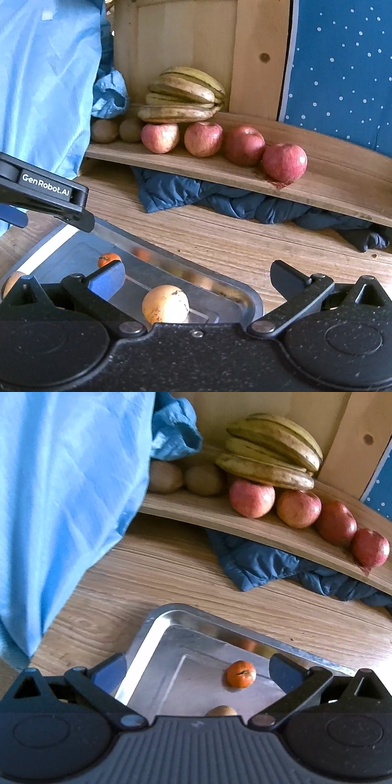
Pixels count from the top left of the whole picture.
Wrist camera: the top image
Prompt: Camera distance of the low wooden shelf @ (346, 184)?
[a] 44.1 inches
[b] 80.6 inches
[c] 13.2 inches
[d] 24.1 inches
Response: [c] 13.2 inches

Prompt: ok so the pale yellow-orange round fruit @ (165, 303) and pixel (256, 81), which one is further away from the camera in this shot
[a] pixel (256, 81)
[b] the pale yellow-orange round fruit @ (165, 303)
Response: [a] pixel (256, 81)

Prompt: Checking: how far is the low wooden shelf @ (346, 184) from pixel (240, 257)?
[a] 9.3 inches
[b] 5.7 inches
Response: [a] 9.3 inches

